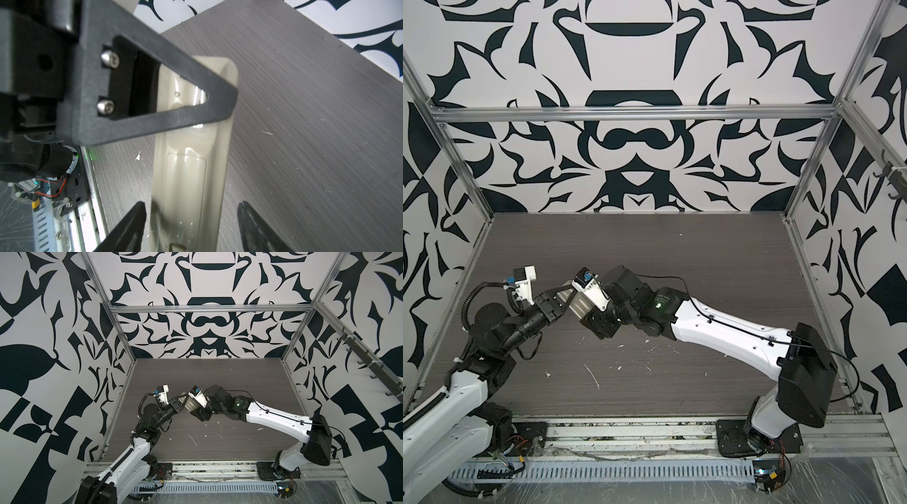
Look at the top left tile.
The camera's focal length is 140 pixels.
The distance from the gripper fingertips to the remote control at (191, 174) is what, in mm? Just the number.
28
